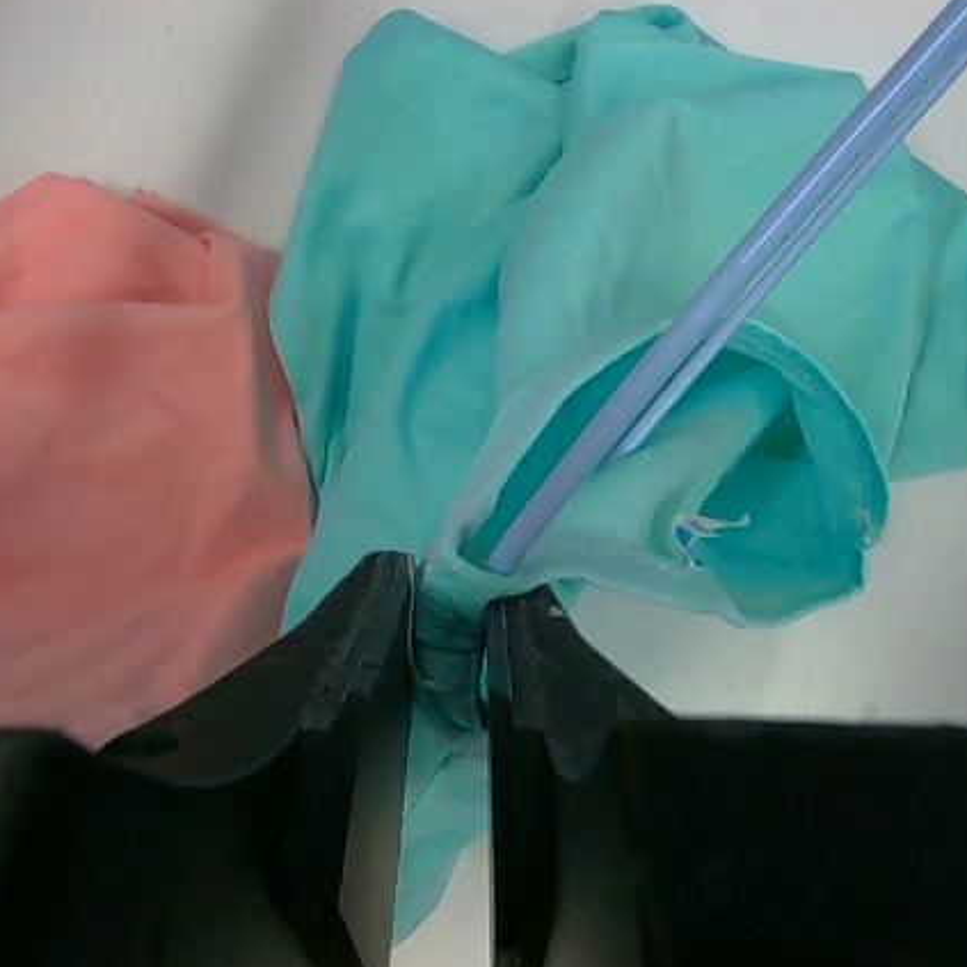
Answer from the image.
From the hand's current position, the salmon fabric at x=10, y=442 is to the left.
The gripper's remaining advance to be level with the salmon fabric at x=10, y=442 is 0.18 metres.
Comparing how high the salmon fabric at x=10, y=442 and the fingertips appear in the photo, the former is higher.
